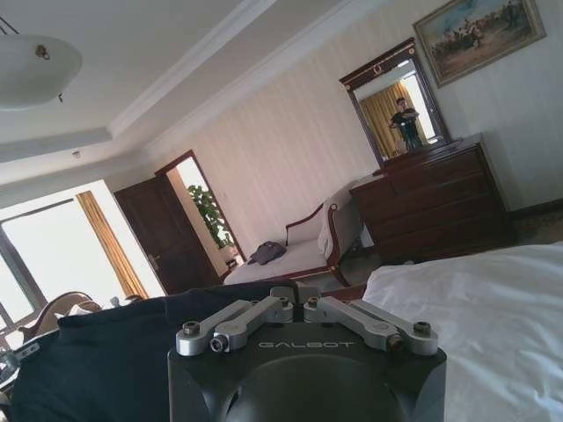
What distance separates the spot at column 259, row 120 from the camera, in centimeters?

403.4 cm

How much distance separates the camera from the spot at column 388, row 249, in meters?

3.284 m

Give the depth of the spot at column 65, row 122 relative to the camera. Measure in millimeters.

3197 mm

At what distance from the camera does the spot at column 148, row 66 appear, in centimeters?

287.2 cm

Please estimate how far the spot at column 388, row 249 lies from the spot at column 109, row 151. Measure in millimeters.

3548 mm

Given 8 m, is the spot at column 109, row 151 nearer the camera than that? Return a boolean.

true

